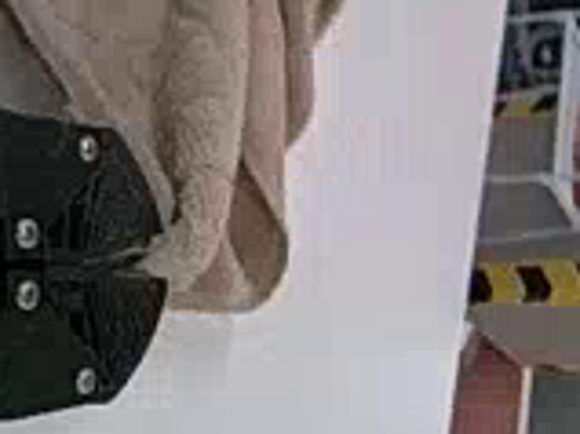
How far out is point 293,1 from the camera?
1.322 feet

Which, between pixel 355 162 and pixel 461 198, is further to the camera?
pixel 461 198

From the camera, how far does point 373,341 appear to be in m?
0.52

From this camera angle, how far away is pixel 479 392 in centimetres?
271.5

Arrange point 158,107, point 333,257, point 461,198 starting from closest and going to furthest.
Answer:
point 158,107, point 333,257, point 461,198

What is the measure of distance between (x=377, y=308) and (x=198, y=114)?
0.24 m

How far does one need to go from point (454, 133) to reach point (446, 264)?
4.41 inches

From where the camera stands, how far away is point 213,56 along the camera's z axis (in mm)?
338

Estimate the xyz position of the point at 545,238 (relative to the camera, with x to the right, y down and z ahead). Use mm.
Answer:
(752, 62, 2250)

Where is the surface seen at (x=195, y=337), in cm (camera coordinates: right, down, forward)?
(-4.3, 5.8, 39.0)

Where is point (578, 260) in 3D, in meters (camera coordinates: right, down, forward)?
(0.831, 0.124, 2.184)

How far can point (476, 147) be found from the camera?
682 mm

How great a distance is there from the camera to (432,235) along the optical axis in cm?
60.1

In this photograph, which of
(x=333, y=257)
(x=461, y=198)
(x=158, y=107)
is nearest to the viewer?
(x=158, y=107)

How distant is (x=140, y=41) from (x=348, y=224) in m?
0.21

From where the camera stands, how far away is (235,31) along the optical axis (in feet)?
1.13

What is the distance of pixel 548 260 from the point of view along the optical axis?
7.331 ft

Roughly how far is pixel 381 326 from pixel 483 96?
27.8 centimetres

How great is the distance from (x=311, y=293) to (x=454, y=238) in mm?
201

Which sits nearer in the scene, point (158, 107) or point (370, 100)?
point (158, 107)

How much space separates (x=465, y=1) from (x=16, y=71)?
462mm

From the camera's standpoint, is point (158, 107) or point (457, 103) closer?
point (158, 107)

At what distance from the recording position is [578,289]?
218.8cm
